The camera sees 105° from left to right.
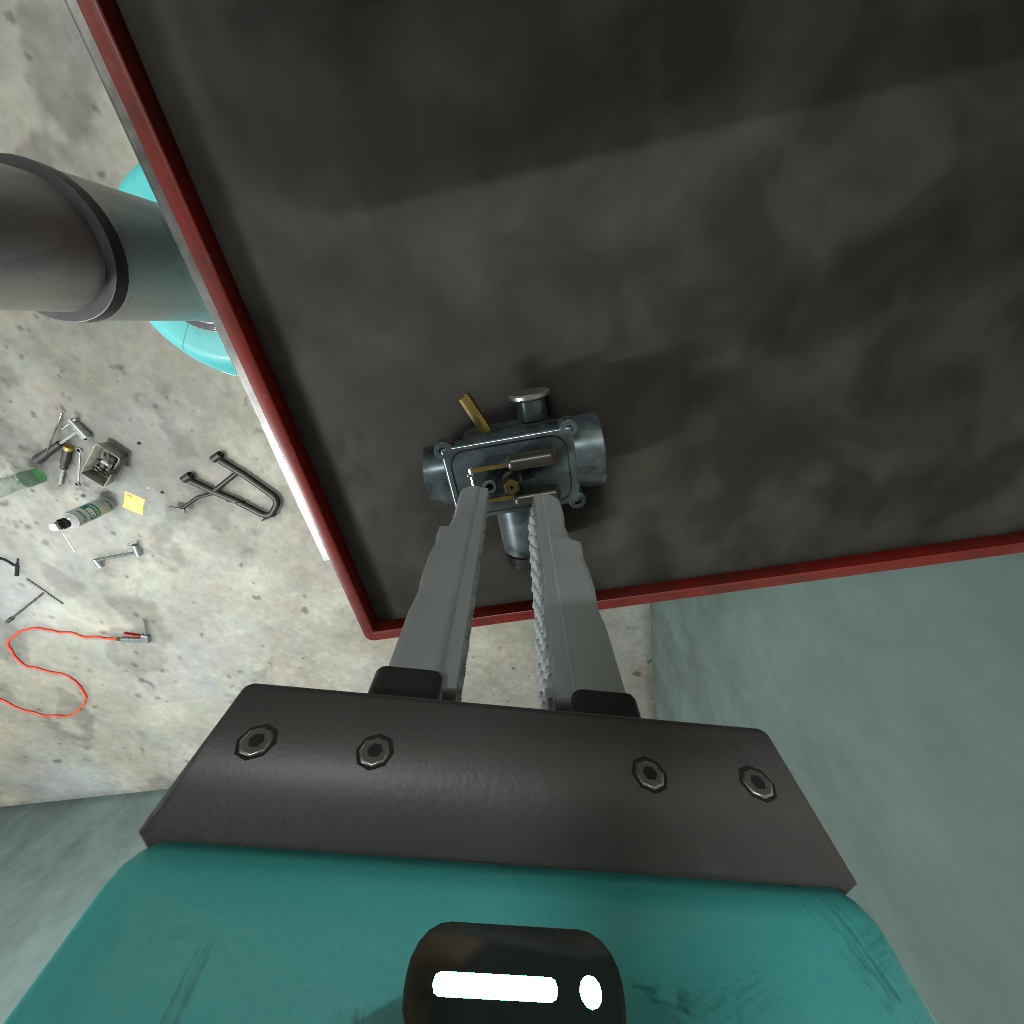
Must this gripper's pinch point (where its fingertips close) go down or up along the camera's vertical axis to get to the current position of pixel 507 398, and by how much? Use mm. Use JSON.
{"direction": "up", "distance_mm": 62}

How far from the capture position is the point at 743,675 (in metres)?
0.78

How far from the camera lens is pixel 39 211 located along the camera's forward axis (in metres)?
0.39

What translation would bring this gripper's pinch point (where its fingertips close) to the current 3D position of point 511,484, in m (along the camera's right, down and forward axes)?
(0.001, -0.011, 0.016)

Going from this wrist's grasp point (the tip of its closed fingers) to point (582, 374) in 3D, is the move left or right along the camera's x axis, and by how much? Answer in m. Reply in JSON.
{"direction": "right", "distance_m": 0.040}

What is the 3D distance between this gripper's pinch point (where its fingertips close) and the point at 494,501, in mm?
30

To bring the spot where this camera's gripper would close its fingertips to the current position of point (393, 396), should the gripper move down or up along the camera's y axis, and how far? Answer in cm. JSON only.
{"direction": "up", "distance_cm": 6.3}

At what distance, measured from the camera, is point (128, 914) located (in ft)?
0.12

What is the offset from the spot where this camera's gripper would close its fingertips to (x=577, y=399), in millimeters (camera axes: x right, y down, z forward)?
(38, -61, 52)

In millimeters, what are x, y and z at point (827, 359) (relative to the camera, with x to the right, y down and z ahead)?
(169, -82, 210)

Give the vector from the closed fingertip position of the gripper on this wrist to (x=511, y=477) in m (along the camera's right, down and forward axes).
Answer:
(0.001, -0.015, 0.018)

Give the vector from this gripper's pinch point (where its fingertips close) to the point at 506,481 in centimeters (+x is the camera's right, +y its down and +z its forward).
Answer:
(-0.1, -1.3, 1.7)

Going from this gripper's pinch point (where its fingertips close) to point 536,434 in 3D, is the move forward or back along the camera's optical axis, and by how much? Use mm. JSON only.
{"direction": "forward", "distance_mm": 20}

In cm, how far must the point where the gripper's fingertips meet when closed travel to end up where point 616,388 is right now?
10.2

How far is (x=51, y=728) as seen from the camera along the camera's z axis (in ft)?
5.99

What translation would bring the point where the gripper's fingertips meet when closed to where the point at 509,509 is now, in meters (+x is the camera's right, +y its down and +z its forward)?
(0.000, 0.000, 0.037)

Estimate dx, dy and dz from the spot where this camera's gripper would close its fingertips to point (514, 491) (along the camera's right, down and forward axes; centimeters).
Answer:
(0.2, -0.8, 1.8)
